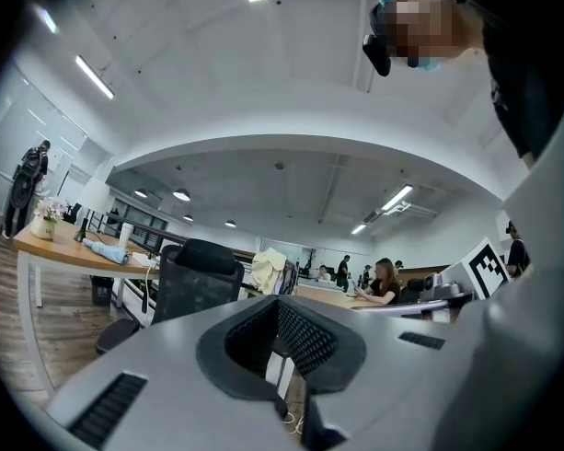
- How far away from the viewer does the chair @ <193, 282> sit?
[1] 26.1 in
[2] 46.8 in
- [1]
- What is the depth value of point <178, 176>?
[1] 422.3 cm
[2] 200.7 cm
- [1]
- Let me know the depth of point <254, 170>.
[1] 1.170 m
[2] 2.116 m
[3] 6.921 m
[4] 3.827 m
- [4]
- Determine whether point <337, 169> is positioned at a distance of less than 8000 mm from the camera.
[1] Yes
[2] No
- [1]
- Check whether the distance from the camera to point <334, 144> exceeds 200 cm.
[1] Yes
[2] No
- [2]
